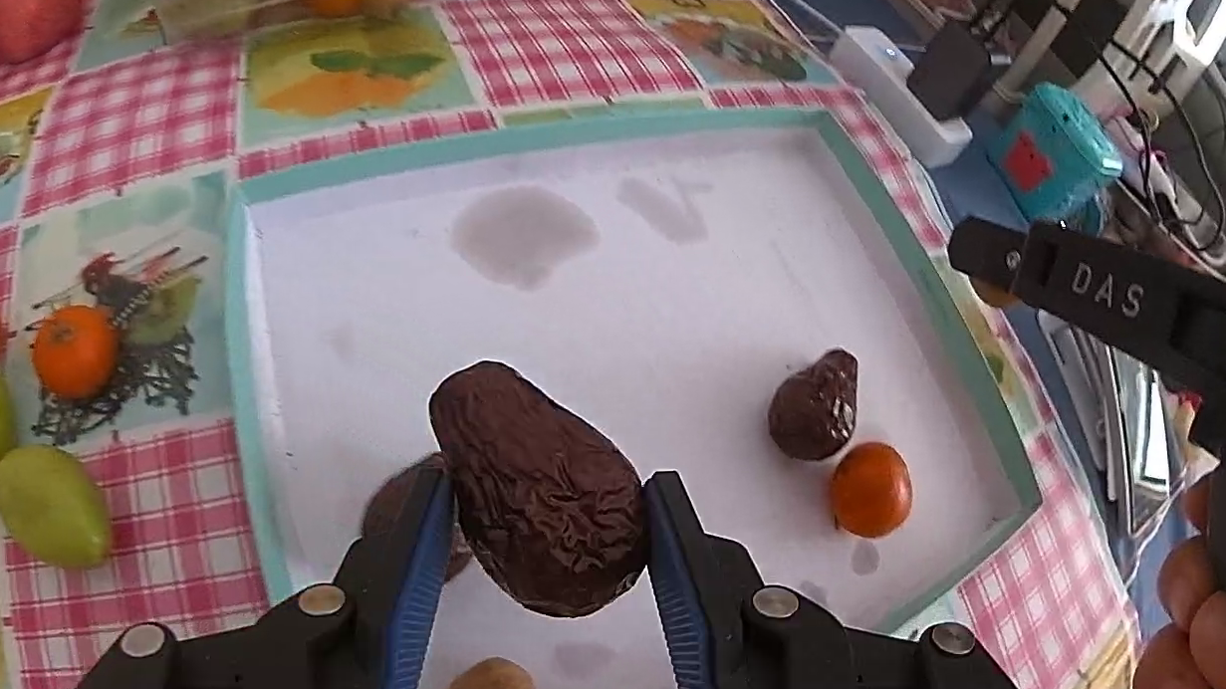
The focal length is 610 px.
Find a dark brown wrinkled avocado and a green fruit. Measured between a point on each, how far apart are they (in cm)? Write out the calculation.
Dark brown wrinkled avocado: at (549, 496), depth ≈ 10.6 cm
Green fruit: at (51, 505), depth ≈ 14.2 cm
Offset across the image ≈ 15.9 cm
Depth offset = 14.2 - 10.6 = 3.6 cm
Total distance = sqrt(offset across the image^2 + depth offset^2) = sqrt(15.9^2 + 3.6^2) = 16.3 cm
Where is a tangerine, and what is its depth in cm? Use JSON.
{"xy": [73, 347], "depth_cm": 17.4}
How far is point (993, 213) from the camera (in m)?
0.329
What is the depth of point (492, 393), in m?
0.121
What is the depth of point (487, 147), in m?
0.246
